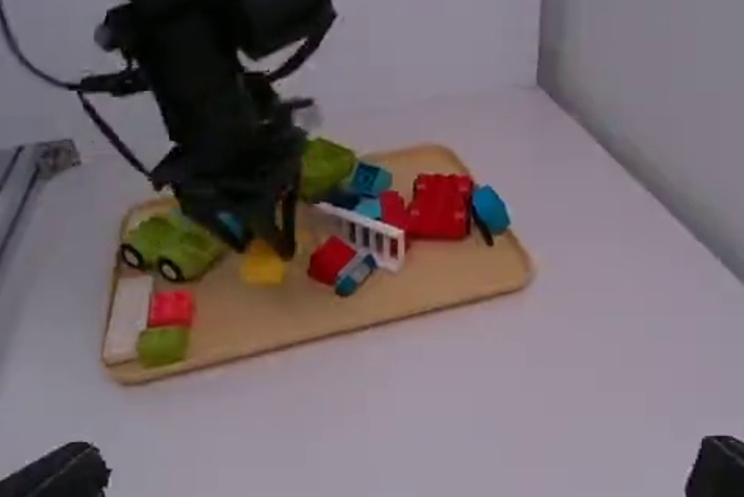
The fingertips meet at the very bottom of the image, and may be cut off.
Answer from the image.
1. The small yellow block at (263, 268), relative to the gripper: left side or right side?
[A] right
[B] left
[B]
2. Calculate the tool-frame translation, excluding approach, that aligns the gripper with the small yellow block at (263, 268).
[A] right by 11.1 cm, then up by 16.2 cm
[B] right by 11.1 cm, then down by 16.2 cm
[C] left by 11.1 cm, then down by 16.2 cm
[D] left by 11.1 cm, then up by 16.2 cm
[C]
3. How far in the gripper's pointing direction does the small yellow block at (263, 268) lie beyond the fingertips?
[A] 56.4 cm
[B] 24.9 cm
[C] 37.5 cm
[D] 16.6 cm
[C]
